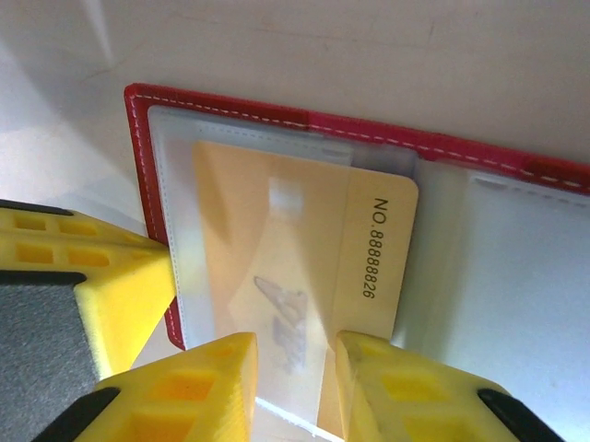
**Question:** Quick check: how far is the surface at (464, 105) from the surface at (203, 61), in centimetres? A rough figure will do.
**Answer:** About 6 centimetres, straight-line.

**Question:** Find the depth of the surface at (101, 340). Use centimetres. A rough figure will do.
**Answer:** The surface at (101, 340) sits about 9 centimetres away.

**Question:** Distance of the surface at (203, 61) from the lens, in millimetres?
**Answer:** 90 millimetres from the camera.

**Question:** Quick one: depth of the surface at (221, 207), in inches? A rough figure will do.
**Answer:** Its depth is about 4 inches.

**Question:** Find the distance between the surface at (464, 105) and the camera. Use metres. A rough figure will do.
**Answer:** The depth is 0.06 metres.

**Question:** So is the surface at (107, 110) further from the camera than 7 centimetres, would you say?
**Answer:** Yes.

